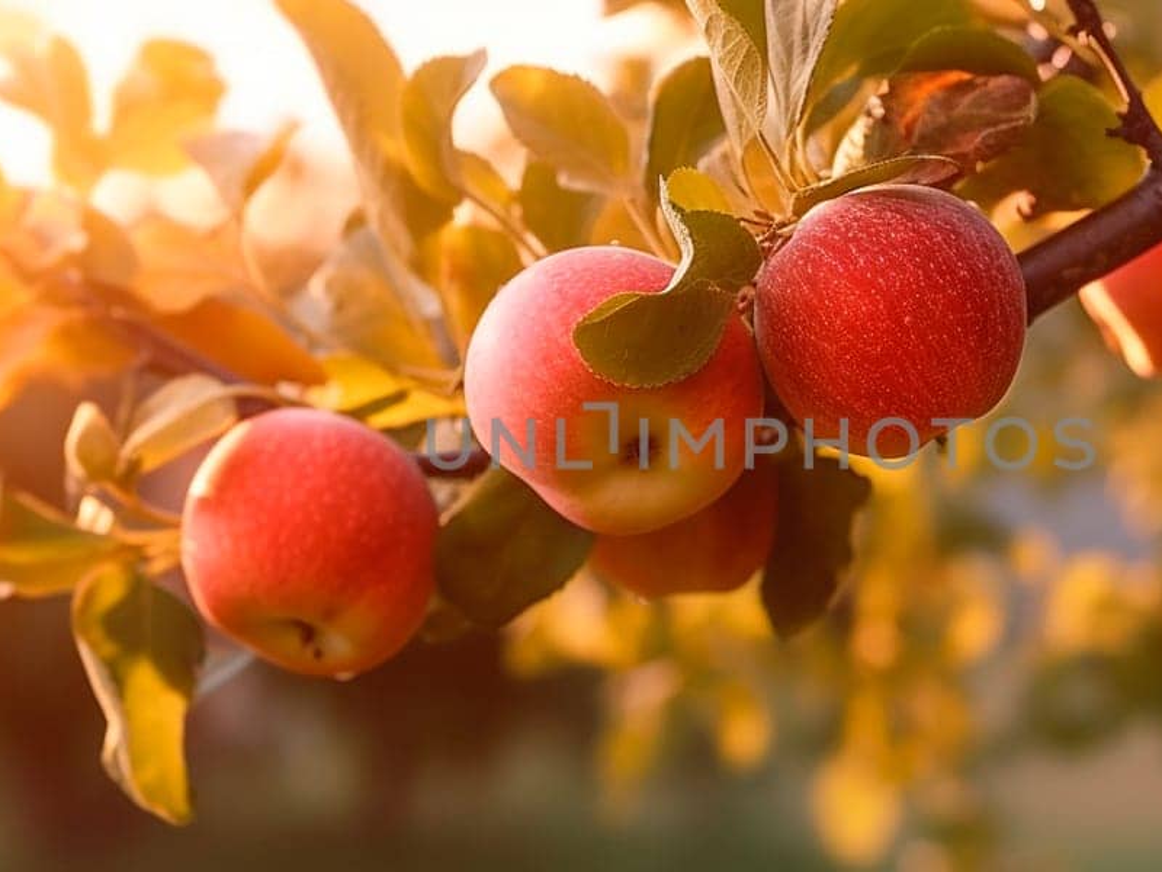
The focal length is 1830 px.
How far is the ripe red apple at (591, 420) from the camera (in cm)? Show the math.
Edges: (462, 390), (762, 390)
Physical span ≈ 9.6 cm
Span in pixels = 762 - 462 = 300 px
Distance from the camera = focal length × physical span / span in pixels = 1830 × 9.6 / 300 = 58.6 cm
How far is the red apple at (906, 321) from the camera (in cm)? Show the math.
Edges: (751, 317), (1029, 317)
Physical span ≈ 8.4 cm
Span in pixels = 1029 - 751 = 278 px
Distance from the camera = focal length × physical span / span in pixels = 1830 × 8.4 / 278 = 55.3 cm
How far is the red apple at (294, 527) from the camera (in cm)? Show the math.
Edges: (309, 407), (309, 676)
Physical span ≈ 10.7 cm
Span in pixels = 676 - 407 = 269 px
Distance from the camera = focal length × physical span / span in pixels = 1830 × 10.7 / 269 = 72.8 cm
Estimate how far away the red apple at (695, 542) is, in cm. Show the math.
Edges: (589, 569), (778, 471)
Physical span ≈ 8.4 cm
Span in pixels = √((778 - 589)² + (569 - 471)²) = 213 px
Distance from the camera = focal length × physical span / span in pixels = 1830 × 8.4 / 213 = 72.2 cm
